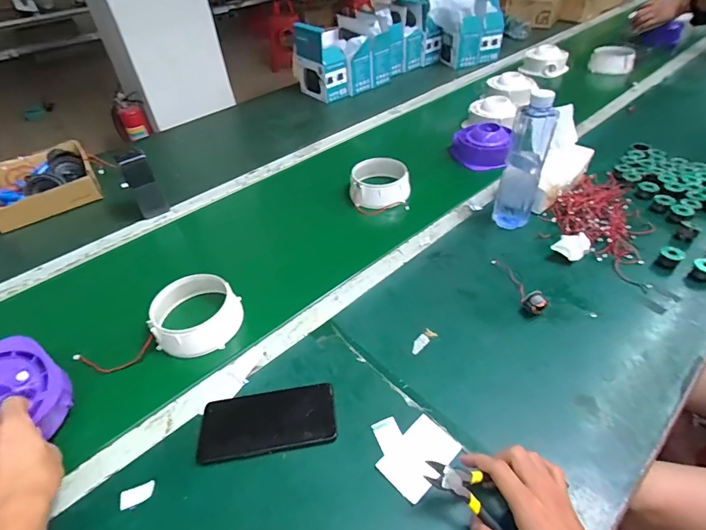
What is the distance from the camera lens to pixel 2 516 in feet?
1.083

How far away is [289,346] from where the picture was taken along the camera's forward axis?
56.5 centimetres

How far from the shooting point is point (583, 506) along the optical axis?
385 millimetres

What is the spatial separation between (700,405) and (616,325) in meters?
0.370

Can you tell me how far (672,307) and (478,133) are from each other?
0.519 metres

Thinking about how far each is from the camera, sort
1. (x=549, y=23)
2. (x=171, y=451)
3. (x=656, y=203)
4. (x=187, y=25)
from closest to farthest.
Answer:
1. (x=171, y=451)
2. (x=656, y=203)
3. (x=549, y=23)
4. (x=187, y=25)

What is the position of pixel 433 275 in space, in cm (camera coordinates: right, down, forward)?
(13.4, 1.8, 65.4)

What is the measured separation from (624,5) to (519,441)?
1942mm

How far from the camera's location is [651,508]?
20.85 inches

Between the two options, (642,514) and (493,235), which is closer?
(642,514)

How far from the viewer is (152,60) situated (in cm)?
207.9

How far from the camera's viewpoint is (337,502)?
16.13 inches

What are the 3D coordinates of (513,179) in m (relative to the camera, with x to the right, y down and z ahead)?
(0.281, -0.150, 0.691)

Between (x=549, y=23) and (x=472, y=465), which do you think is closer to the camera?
(x=472, y=465)

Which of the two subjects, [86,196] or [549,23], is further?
[549,23]

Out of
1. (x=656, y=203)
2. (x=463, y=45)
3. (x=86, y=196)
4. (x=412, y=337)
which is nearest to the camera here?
(x=412, y=337)

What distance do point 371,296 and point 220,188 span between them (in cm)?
47.3

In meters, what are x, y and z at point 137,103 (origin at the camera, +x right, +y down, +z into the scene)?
(-1.218, -0.910, 2.223)

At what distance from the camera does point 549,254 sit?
648 mm

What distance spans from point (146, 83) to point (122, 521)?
7.552 feet

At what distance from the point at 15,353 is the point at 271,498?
1.233 ft

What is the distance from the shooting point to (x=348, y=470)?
0.432 meters

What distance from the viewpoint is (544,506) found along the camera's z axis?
0.337 m
